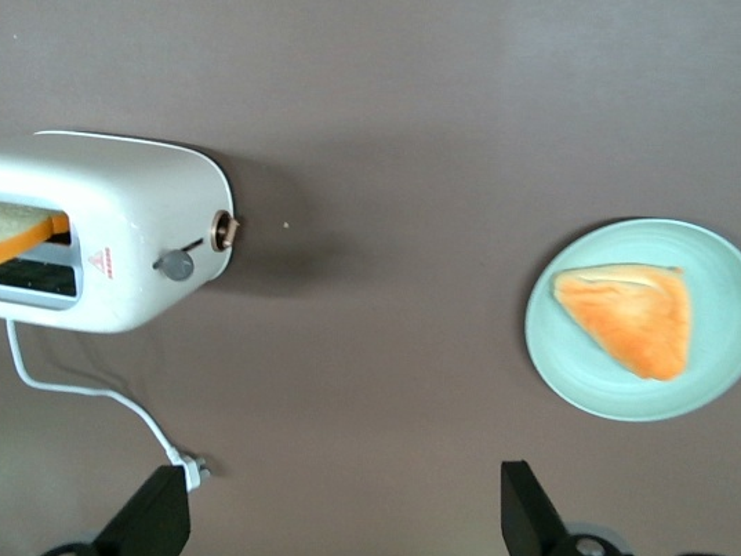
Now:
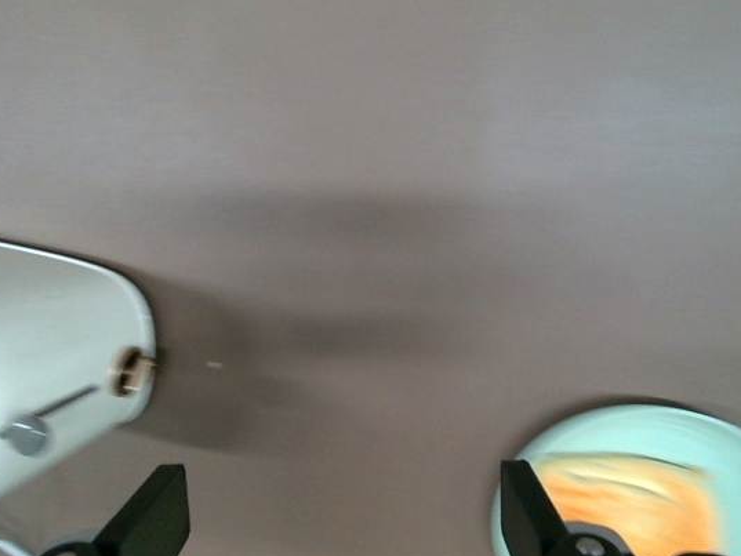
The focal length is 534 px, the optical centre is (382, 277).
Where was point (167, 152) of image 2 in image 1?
[235, 43]
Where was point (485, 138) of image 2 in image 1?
[507, 12]
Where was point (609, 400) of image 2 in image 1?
[609, 222]
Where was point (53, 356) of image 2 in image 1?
[178, 210]
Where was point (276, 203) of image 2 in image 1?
[334, 81]
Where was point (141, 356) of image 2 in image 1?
[231, 218]
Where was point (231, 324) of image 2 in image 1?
[299, 189]
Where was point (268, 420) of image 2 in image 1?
[334, 267]
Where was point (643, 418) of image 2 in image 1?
[636, 232]
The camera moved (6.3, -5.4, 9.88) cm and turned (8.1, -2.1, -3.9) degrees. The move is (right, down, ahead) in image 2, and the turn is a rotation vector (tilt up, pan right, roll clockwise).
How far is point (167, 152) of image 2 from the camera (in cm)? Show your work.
Same point in image 1: (235, 43)
Lens distortion: small
With the camera's turn undone = (235, 43) rotated by (-8.1, 2.1, 3.9) degrees = (275, 122)
Parallax in x = 275 − 167 = 108 px
Pixels from centre = 275 − 382 = -107 px
Depth = (focal length × move right − pixels from centre × move ahead) / parallax = (534 × 6.3 − (-107) × 9.88) / 108 = (3364.2 − (-1057.16)) / 108 = 4421.36 / 108 = 40.9 cm
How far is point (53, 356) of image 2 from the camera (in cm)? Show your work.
Same point in image 1: (178, 210)
Lens distortion: small
With the camera's turn undone = (178, 210) rotated by (-8.1, 2.1, 3.9) degrees = (204, 273)
Parallax in x = 204 − 53 = 151 px
Pixels from centre = 204 − 382 = -178 px
Depth = (focal length × move right − pixels from centre × move ahead) / parallax = (534 × 6.3 − (-178) × 9.88) / 151 = (3364.2 − (-1758.64)) / 151 = 5122.84 / 151 = 33.9 cm
